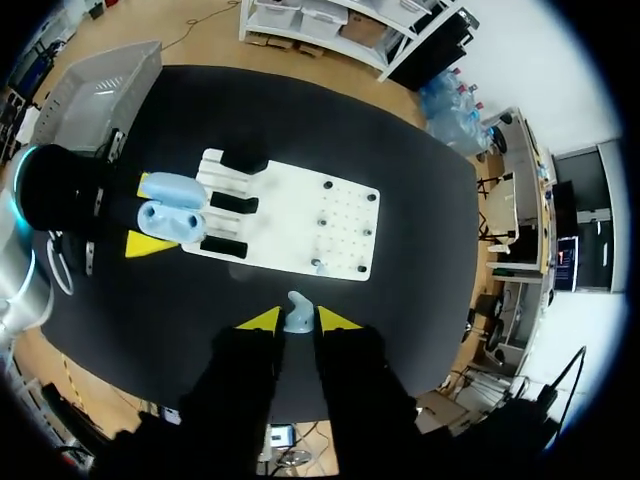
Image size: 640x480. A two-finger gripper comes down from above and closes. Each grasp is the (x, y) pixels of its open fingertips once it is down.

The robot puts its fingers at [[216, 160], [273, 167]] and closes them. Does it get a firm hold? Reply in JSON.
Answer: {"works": true}

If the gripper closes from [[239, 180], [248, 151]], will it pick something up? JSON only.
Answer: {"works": true}

